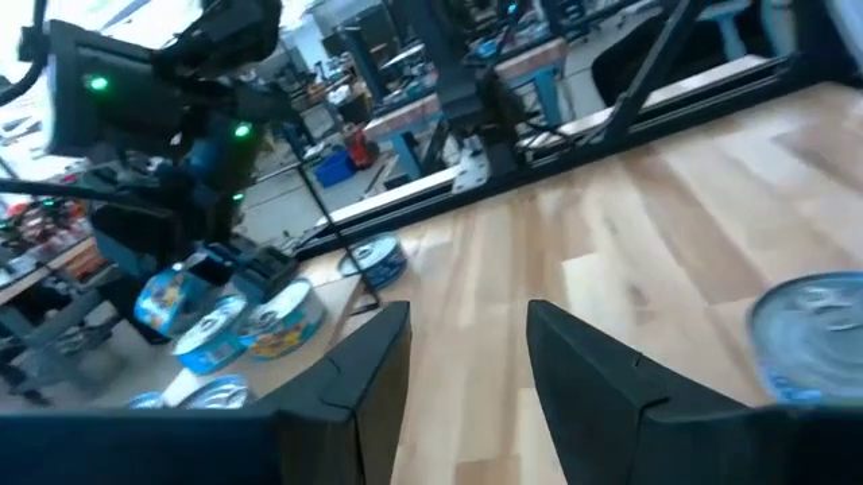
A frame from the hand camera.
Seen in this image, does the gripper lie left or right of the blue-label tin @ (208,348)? right
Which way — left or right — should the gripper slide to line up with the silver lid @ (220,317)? left
